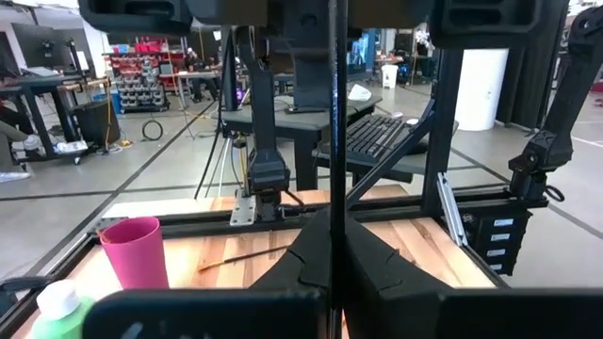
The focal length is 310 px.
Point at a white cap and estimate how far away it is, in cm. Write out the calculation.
Location: (57, 299)
Endpoints: (52, 284), (63, 317)
Apparent size = sqrt((63 - 52)^2 + (317 - 284)^2) = 35 px
Real size: about 3.2 cm
Distance from the camera = focal length * real size / apparent size = 310 * 3.2 / 35 = 28.3 cm
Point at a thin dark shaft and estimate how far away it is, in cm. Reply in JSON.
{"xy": [340, 95], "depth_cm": 8.7}
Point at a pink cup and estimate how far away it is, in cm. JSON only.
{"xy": [133, 246], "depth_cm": 41.0}
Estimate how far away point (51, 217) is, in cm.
237.6
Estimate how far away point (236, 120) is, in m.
1.05
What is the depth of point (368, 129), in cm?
102.9
